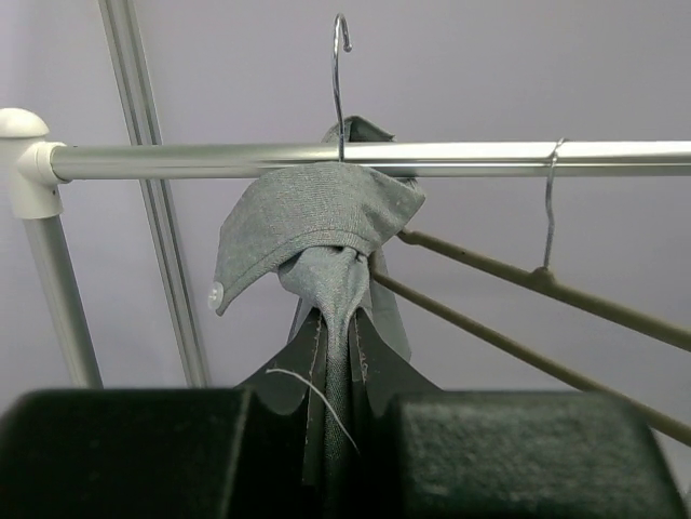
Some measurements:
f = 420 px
Q: Report the depth value at the spot at pixel (261,254).
A. 27.8 centimeters
B. 16.2 centimeters
A: B
Q: Which has the larger depth value, the spot at pixel (336,149) or the spot at pixel (14,346)?
A. the spot at pixel (336,149)
B. the spot at pixel (14,346)
A: B
Q: Distance of the spot at pixel (139,107) from the lens?
A. 58.6 centimeters
B. 240.0 centimeters
C. 118.6 centimeters
D. 29.0 centimeters
A: A
Q: Less than 90 centimeters from the camera: is that where the spot at pixel (543,247) is?
A. No
B. Yes
A: B
Q: Quick one: depth of the spot at pixel (276,335)?
A. 71.7 centimeters
B. 115.8 centimeters
C. 27.5 centimeters
D. 44.4 centimeters
A: A
Q: I'd like to know the distance between the spot at pixel (14,346) and the spot at pixel (276,335).
A. 35.8 centimeters
B. 10.9 centimeters
C. 64.8 centimeters
D. 19.8 centimeters
A: A
